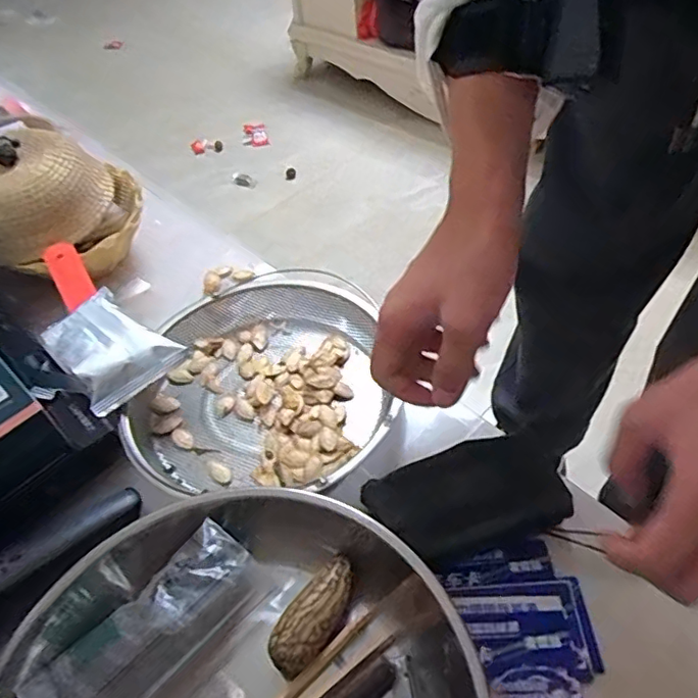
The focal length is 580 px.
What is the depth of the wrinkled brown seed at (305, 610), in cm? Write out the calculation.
Edges: (352, 571), (273, 665)
Real size parallel to the image plane ≈ 7.2 cm
Size in pixels = √((352 - 273)² + (665 - 571)²) = 123 px
Distance from the camera = focal length · real size / size in pixels = 580 · 7.2 / 123 = 34.0 cm
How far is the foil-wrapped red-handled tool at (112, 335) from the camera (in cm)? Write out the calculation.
Edges: (45, 250), (177, 366)
Real size parallel to the image plane ≈ 14.5 cm
Size in pixels = √((177 - 45)² + (366 - 250)²) = 176 px
Distance from the camera = focal length · real size / size in pixels = 580 · 14.5 / 176 = 47.8 cm
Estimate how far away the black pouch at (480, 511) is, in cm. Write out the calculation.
Edges: (382, 525), (556, 464)
Real size parallel to the image plane ≈ 12.0 cm
Size in pixels = √((556 - 382)² + (525 - 464)²) = 184 px
Distance from the camera = focal length · real size / size in pixels = 580 · 12.0 / 184 = 37.8 cm
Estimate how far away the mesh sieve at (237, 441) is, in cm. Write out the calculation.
Edges: (125, 407), (401, 407)
Real size parallel to the image plane ≈ 22.7 cm
Size in pixels = 401 - 125 = 276 px
Distance from the camera = focal length · real size / size in pixels = 580 · 22.7 / 276 = 47.7 cm
